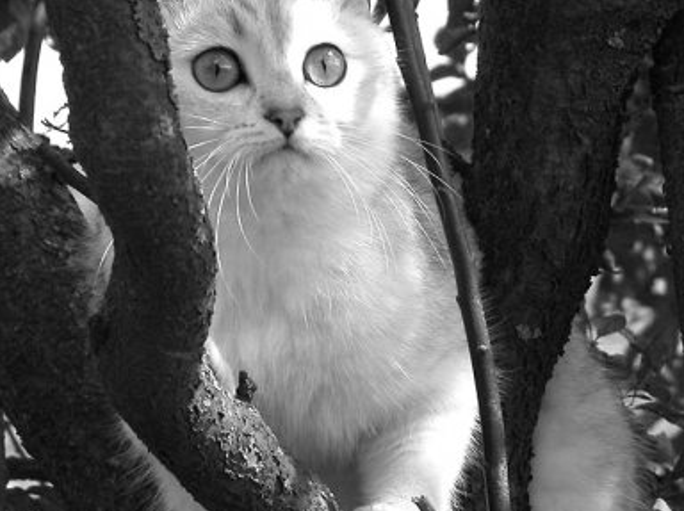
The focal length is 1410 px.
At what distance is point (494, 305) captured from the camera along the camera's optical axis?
242 centimetres

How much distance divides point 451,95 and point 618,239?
0.55 meters

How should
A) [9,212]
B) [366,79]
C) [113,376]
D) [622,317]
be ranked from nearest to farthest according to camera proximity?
[113,376]
[9,212]
[366,79]
[622,317]

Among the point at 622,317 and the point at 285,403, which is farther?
the point at 622,317

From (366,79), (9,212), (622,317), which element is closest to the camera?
(9,212)

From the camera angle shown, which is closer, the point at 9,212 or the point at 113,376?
the point at 113,376

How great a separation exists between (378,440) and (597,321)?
0.92m

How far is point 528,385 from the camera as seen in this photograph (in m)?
2.41

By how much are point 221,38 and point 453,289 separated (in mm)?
641

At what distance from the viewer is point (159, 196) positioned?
1.40 metres

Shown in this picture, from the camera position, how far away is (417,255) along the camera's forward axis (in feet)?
8.58

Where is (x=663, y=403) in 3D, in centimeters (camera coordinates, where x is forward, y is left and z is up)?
(313, -71, -33)

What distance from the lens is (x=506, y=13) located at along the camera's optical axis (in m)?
2.36

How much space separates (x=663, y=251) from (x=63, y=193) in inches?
73.9

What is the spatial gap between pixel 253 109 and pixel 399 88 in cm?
60

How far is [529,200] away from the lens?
92.6 inches

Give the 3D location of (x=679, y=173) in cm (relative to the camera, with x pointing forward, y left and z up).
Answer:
(248, -59, 14)

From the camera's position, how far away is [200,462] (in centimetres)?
171

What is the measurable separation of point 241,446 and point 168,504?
80 centimetres

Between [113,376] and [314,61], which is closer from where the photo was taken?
[113,376]

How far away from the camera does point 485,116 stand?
2.43 m

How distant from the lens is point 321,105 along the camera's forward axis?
2.45 meters

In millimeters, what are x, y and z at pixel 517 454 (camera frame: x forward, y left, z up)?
(2363, -293, -333)
